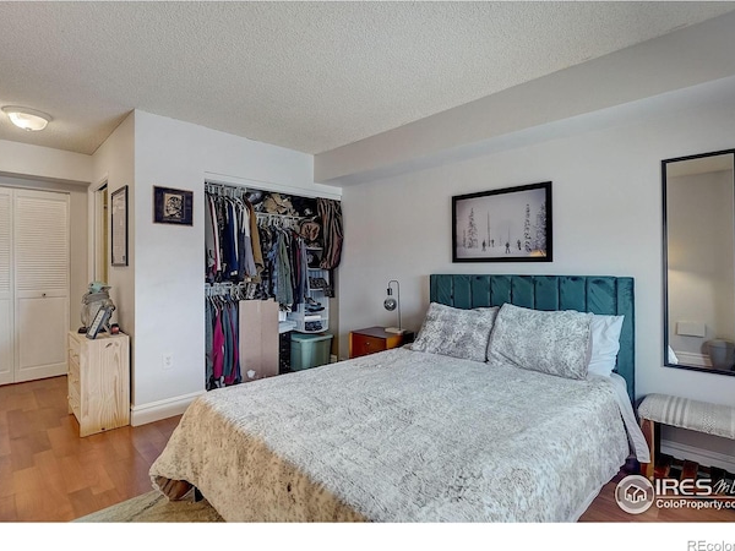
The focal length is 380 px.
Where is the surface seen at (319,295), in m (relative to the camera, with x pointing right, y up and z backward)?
(-0.58, -0.25, -4.66)

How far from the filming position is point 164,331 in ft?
10.2

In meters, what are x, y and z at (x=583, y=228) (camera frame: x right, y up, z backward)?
(1.52, 0.33, -2.67)

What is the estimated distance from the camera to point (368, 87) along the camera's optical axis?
8.57ft

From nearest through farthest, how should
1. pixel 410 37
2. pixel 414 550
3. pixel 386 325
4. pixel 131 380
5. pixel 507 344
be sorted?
pixel 414 550 < pixel 410 37 < pixel 507 344 < pixel 131 380 < pixel 386 325

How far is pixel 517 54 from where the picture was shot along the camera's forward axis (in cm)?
220

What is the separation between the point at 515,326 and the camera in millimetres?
2534

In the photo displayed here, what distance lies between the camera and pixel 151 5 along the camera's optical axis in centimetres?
179

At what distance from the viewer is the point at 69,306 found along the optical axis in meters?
4.34

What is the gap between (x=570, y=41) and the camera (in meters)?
2.06

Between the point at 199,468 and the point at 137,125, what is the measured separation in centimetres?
258

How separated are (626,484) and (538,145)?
7.46ft

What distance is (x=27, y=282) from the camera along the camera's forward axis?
161 inches

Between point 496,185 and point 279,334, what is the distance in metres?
2.78

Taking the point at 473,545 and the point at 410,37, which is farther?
the point at 410,37

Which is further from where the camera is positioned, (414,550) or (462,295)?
(462,295)

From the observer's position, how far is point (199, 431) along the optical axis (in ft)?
5.76

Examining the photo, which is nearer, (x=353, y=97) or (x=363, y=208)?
(x=353, y=97)

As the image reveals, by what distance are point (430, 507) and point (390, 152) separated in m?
2.95

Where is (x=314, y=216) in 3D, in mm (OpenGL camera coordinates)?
(-618, 695, -4484)

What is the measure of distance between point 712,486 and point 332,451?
7.13 feet

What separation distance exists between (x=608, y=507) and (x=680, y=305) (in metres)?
1.25

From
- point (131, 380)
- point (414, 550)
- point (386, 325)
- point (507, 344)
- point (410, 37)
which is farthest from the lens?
point (386, 325)
